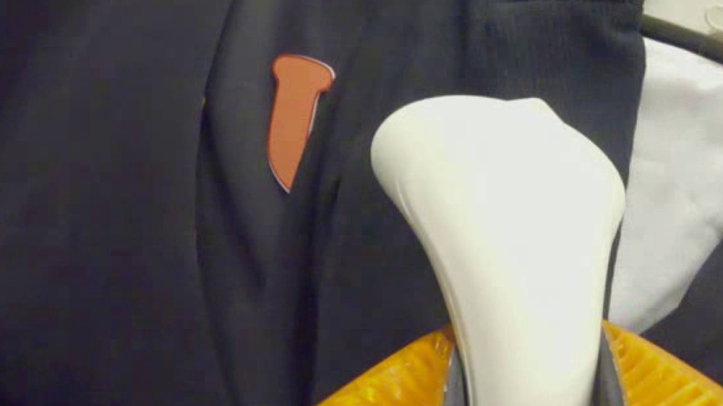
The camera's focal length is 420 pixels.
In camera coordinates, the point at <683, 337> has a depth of 13.5 cm.
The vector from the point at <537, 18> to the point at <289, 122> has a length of 65.1 cm.
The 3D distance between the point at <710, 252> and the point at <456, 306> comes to 12.3 cm.
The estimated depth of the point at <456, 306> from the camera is 12.1 cm.
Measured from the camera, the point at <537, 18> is 15.4 cm away.
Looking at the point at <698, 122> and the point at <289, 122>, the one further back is the point at <289, 122>.
